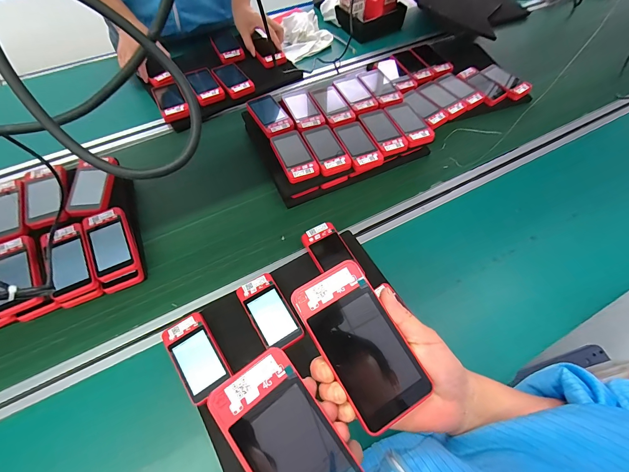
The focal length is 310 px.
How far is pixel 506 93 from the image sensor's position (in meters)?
0.742

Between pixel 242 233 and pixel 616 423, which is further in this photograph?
pixel 242 233

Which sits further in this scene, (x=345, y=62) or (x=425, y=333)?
(x=345, y=62)

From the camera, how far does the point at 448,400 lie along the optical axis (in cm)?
23.6

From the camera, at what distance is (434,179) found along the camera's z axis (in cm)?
65.7

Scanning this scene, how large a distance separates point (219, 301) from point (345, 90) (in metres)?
0.515

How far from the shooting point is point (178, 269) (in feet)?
1.894

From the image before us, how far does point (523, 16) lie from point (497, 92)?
36.1 cm

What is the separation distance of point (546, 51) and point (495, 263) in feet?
2.577

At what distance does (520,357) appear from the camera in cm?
111.0

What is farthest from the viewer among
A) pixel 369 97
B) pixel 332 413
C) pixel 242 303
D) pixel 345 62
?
pixel 345 62

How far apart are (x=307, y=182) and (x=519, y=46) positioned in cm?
111.9

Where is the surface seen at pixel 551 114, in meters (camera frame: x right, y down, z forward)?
(0.604, -0.310, 0.786)

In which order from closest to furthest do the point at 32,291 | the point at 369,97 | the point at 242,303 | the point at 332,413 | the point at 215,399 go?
the point at 215,399 < the point at 332,413 < the point at 32,291 < the point at 242,303 < the point at 369,97

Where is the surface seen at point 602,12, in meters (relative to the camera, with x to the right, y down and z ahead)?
(0.956, -0.742, 1.022)

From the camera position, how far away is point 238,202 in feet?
2.100

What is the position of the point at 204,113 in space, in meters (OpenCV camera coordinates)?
(-0.256, -0.284, 0.716)

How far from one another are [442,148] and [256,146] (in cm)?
41.4

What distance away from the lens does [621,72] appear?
0.710m

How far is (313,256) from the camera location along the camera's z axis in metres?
0.533

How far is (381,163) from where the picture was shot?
1.969 feet

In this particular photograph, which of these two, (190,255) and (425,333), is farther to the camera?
(190,255)

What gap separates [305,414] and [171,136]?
65.5 cm
